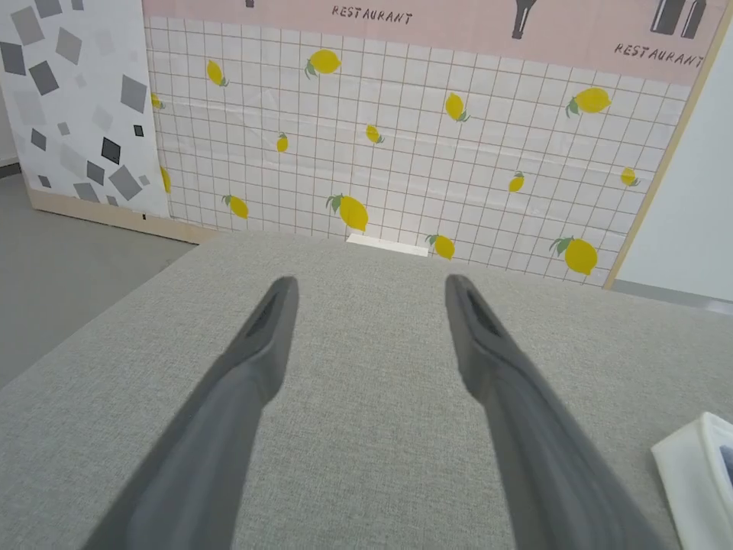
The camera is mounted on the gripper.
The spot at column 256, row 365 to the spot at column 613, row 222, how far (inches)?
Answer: 41.4 inches
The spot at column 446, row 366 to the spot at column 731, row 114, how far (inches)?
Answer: 44.3 inches
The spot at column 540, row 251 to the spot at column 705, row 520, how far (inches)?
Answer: 33.2 inches
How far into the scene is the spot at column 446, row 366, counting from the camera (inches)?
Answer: 12.3 inches
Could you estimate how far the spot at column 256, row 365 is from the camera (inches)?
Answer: 3.2 inches
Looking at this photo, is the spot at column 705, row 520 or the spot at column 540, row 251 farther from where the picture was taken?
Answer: the spot at column 540, row 251
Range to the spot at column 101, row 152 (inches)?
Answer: 43.3 inches
